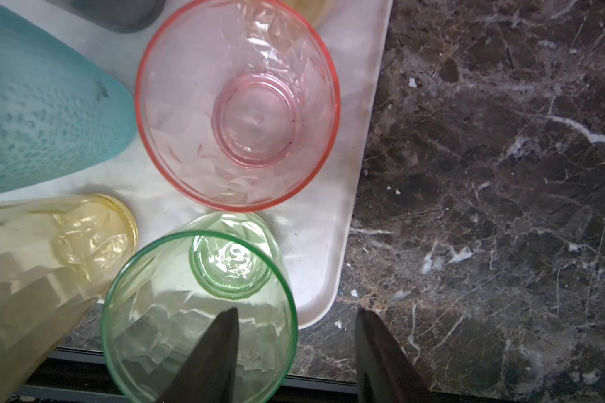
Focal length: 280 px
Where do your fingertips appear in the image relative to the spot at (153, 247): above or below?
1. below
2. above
1

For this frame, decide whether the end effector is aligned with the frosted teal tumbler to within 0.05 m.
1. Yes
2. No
2

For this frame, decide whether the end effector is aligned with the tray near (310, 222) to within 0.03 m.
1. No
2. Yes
1

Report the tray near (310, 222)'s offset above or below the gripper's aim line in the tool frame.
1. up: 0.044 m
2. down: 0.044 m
2

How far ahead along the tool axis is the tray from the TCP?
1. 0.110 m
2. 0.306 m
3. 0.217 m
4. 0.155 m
1

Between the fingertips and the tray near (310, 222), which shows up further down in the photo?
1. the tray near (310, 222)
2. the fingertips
2

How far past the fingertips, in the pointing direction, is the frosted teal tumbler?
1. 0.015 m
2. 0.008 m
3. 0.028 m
3

